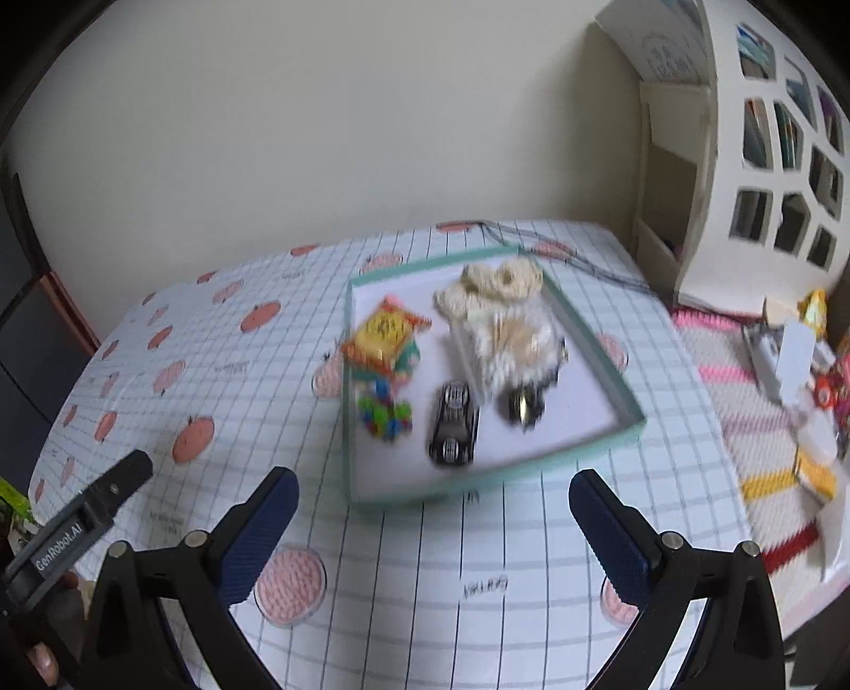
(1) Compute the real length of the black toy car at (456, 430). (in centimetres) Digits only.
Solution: 6.6
